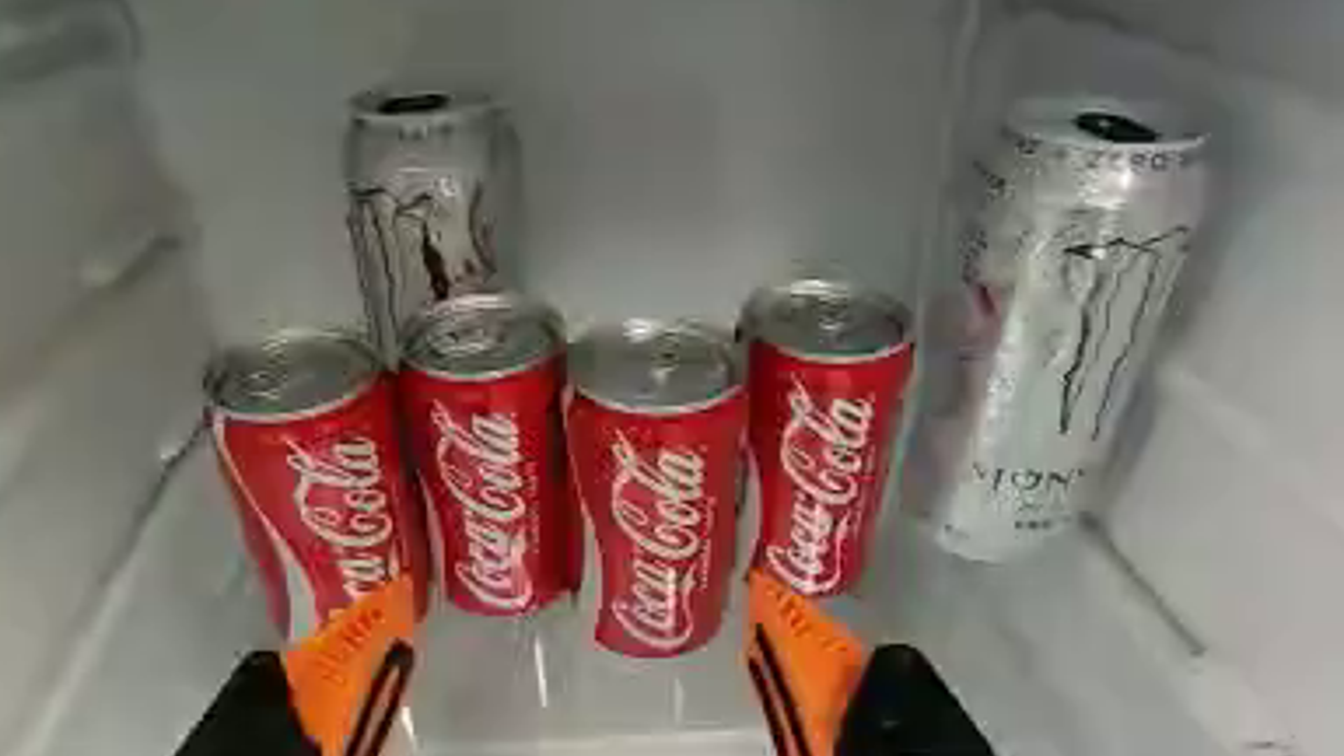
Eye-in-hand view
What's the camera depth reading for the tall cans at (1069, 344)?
254 mm
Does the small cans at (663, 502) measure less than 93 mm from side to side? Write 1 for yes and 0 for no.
1
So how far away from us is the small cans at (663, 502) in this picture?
242 mm
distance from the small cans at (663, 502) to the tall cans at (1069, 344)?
135 mm
